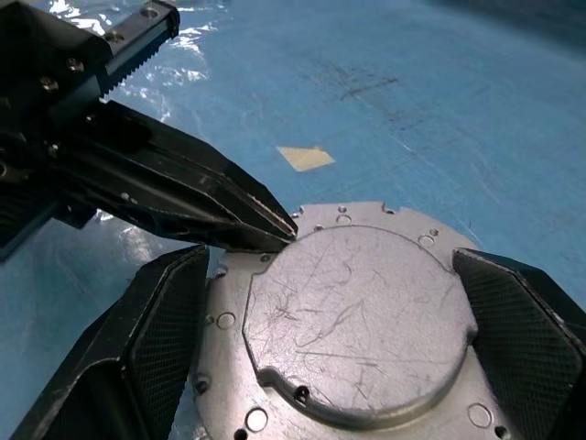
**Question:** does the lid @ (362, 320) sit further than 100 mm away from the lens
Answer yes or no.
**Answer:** no

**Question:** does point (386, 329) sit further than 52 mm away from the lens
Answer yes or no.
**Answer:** yes

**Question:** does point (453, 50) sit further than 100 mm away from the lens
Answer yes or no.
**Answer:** yes

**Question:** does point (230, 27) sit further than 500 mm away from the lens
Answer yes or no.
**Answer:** no

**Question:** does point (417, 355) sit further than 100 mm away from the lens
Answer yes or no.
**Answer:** no

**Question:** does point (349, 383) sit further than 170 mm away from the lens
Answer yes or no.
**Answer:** no

